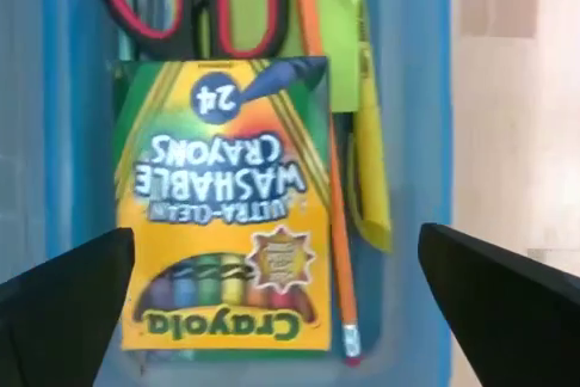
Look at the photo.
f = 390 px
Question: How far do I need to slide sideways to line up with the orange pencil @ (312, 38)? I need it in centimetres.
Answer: Right 1.7 centimetres

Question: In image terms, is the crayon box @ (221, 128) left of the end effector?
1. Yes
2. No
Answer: 1.

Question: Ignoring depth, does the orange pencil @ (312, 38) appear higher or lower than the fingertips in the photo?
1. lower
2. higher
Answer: 2.

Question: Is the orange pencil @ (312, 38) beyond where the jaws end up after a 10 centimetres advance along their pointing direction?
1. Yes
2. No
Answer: 2.

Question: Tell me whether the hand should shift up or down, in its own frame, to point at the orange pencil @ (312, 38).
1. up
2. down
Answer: 1.

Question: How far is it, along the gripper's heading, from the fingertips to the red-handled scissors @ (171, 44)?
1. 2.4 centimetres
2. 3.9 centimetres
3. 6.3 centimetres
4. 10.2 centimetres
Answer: 3.

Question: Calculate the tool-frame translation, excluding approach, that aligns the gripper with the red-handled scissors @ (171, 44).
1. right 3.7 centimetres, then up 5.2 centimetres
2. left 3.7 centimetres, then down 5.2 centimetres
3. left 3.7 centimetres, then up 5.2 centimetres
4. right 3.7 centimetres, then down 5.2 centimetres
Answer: 3.

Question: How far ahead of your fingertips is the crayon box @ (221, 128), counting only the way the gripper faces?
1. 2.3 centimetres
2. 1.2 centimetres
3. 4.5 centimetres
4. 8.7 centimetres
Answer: 1.

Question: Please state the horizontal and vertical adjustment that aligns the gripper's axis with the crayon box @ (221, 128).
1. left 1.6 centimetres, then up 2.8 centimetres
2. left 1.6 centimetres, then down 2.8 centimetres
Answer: 1.

